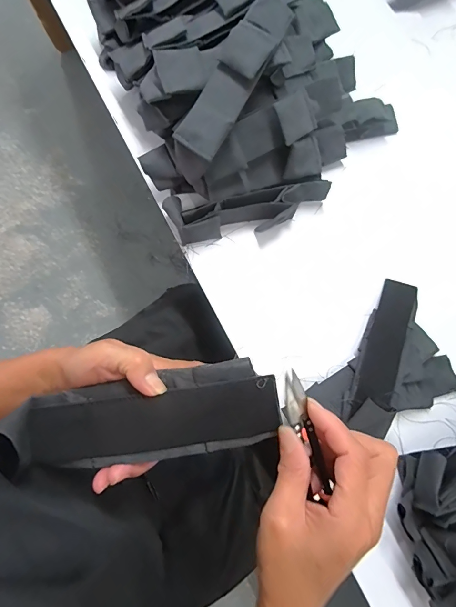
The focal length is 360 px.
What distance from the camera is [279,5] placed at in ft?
1.238

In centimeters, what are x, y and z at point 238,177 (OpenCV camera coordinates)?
(1.3, -15.1, 42.0)

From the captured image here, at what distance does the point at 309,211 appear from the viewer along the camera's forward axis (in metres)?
0.473

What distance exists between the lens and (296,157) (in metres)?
0.416

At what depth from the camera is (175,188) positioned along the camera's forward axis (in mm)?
462

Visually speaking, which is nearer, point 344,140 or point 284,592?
point 284,592

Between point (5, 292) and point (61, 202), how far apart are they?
1.291ft

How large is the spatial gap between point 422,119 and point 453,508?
0.486 m

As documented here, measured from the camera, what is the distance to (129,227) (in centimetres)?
130.4

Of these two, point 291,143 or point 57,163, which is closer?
point 291,143

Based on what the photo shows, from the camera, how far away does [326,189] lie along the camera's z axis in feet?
1.442

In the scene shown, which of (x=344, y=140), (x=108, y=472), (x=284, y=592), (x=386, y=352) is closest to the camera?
(x=284, y=592)

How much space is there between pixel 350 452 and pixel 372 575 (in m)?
0.303

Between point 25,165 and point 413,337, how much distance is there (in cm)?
154.6

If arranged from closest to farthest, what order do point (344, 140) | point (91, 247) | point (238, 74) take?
point (238, 74) < point (344, 140) < point (91, 247)

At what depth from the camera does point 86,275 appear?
129.2 centimetres

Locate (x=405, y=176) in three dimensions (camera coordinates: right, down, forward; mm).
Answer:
(242, -174, 483)

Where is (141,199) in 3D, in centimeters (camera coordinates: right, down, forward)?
(-31.5, -37.8, 128.1)

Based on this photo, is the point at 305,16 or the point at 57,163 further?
the point at 57,163

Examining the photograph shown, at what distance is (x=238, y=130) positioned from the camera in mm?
392

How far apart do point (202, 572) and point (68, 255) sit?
1.136 metres

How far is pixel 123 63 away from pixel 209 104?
0.153 metres

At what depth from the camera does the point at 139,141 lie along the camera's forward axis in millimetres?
494
